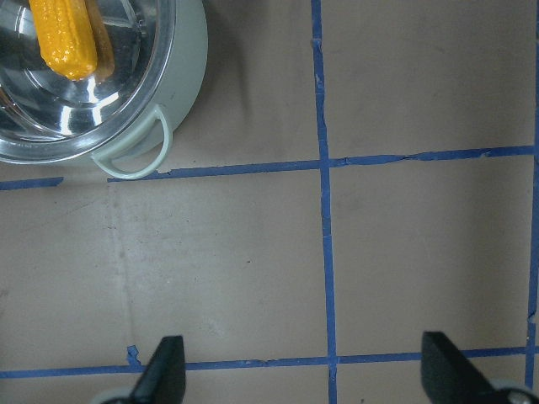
1. distance camera the corn @ column 66, row 41
A. 1.271 meters B. 0.338 meters C. 0.526 meters D. 0.817 meters
B. 0.338 meters
2. In image terms, is the corn @ column 66, row 41 left of the end effector?
A. Yes B. No
A. Yes
3. wrist camera vertical offset from the gripper axis to the corn @ column 66, row 41
A. 0.181 meters down B. 0.181 meters up
B. 0.181 meters up
